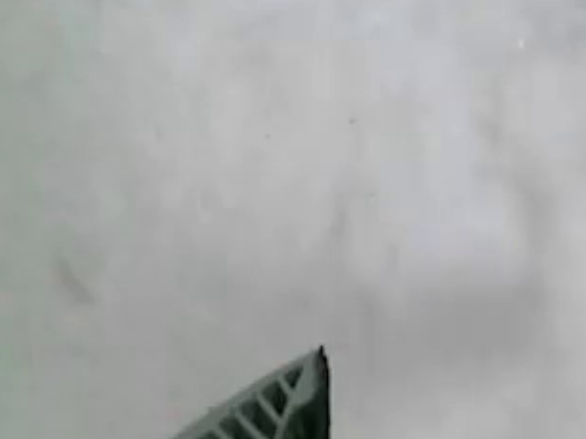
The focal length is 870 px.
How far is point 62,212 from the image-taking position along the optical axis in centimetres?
15.1

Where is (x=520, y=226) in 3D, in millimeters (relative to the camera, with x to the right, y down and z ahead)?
(35, 1, 133)

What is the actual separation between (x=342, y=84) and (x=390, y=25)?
0.46 inches

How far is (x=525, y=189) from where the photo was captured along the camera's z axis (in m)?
0.132

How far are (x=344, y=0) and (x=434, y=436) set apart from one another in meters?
0.071

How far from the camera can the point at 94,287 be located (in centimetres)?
15.1

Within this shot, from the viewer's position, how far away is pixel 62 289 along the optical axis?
0.500 ft

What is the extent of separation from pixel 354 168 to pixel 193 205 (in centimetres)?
2.7

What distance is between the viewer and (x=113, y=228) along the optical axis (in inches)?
5.86

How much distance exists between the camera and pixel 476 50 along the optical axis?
132mm

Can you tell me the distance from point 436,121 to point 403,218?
16mm

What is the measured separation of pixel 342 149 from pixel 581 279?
0.042m

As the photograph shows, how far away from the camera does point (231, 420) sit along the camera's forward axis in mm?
112

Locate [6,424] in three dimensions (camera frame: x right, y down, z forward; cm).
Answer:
(-5.0, 3.6, 15.7)

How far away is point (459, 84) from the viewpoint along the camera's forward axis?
0.436 ft

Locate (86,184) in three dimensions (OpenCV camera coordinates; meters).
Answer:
(-0.035, -0.006, 0.149)

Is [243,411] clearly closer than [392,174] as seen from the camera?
Yes

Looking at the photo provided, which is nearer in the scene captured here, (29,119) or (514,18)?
(514,18)

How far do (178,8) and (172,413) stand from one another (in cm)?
6.7

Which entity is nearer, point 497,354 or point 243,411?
point 243,411

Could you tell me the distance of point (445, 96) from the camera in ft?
0.438
